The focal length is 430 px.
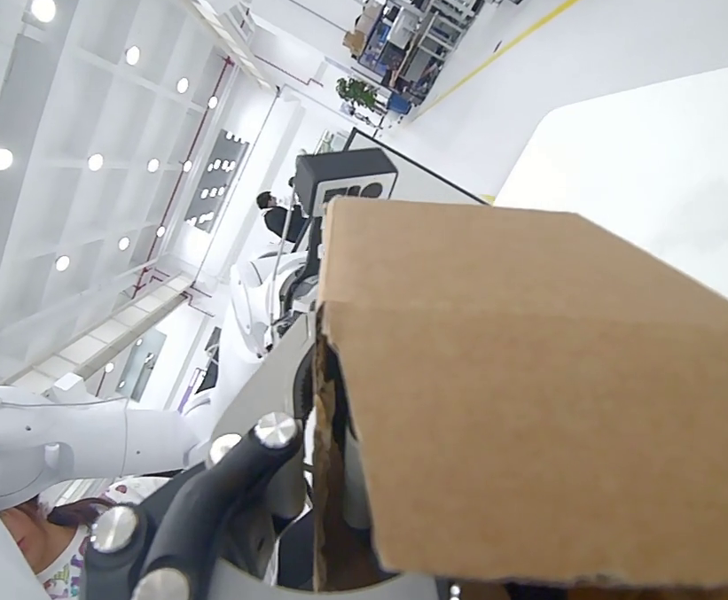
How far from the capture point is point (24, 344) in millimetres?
4633

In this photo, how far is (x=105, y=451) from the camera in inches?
19.10

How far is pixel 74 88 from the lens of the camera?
408.3 centimetres

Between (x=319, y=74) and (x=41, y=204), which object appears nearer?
(x=41, y=204)

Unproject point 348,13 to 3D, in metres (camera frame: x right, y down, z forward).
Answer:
(-0.156, -3.024, 4.337)

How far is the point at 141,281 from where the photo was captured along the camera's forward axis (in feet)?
20.43

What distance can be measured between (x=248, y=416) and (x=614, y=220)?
0.40 meters

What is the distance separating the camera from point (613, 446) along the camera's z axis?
0.222 feet

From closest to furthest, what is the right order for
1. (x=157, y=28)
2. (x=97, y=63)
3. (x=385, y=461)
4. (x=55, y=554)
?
1. (x=385, y=461)
2. (x=55, y=554)
3. (x=97, y=63)
4. (x=157, y=28)

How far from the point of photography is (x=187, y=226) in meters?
6.21

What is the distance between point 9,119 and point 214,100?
2.90 metres

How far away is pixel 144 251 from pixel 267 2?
378.6 cm

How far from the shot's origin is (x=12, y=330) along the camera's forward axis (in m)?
4.43

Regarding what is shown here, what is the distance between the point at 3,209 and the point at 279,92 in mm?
3820

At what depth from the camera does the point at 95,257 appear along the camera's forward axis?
17.625 ft

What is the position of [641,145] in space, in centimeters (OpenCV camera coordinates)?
(26.0, -14.6, 39.3)

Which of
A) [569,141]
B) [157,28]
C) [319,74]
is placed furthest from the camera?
[319,74]

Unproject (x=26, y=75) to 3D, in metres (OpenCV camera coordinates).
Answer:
(-3.263, -2.182, 3.759)

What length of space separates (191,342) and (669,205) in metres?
5.99

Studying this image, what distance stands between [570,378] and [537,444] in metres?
0.02

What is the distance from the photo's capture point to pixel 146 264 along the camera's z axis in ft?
20.39

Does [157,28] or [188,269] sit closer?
[157,28]

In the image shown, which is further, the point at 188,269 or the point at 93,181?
the point at 188,269
